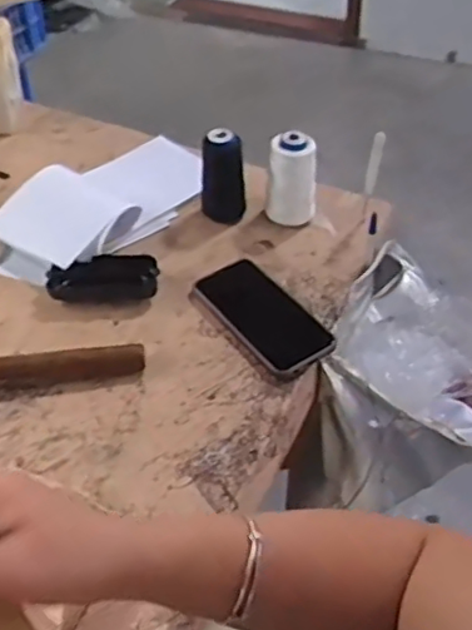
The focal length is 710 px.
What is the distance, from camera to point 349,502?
78.3 cm

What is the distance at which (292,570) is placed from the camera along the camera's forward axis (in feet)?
1.358

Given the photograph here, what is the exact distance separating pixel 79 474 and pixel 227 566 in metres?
0.240

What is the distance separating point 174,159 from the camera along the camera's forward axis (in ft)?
2.908

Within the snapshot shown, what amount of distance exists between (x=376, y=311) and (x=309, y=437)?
0.620 ft

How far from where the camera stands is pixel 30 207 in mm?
807

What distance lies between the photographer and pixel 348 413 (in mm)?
734

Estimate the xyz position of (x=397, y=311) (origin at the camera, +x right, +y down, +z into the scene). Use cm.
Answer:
(18.3, -0.4, 79.7)

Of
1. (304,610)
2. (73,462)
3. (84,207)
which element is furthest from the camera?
(84,207)

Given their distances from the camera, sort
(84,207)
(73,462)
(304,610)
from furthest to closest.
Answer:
(84,207), (73,462), (304,610)

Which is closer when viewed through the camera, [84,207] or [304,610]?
[304,610]

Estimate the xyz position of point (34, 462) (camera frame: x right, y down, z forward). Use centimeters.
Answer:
(-16.8, 12.4, 60.1)

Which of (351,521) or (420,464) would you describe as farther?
(420,464)

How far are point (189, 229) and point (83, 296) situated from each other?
0.151 meters

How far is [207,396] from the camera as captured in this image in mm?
651

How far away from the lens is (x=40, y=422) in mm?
635

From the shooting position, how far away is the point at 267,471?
0.609 m

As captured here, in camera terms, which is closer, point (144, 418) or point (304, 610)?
point (304, 610)

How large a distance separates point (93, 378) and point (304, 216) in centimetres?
32.5

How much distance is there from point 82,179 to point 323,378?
0.361 meters

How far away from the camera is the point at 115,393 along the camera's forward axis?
0.656 m

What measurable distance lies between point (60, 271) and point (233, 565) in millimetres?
428

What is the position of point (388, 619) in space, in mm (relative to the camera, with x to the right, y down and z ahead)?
(90, 180, 416)
